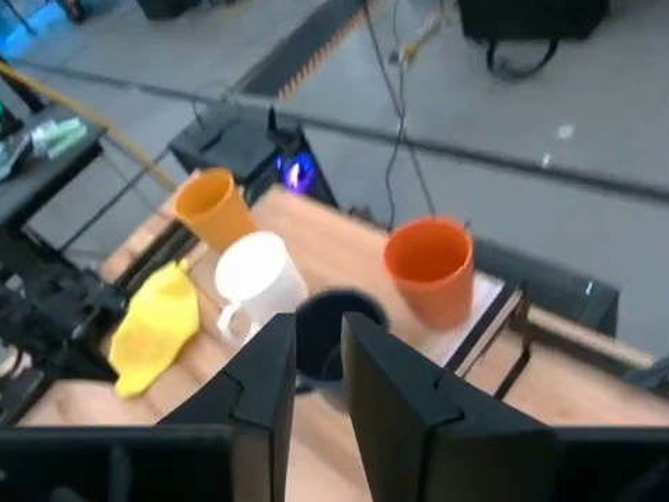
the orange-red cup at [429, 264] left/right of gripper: right
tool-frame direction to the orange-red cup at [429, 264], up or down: down
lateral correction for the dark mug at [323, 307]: right
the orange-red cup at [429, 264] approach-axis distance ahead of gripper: 0.320 m
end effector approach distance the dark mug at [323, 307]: 0.304 m
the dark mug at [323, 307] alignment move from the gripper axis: 0.033 m to the right; 0.152 m down
